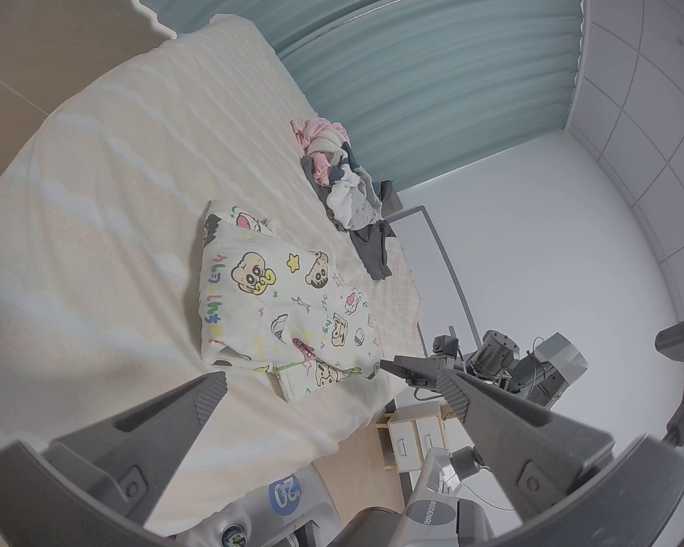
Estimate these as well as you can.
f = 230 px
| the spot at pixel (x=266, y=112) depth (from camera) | 46.7 centimetres |
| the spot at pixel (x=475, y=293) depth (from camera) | 172.3 centimetres |
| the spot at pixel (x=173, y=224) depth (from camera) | 17.0 centimetres |
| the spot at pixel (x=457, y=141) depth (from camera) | 178.5 centimetres |
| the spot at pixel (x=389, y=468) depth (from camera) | 134.8 centimetres |
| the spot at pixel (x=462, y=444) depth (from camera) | 138.1 centimetres |
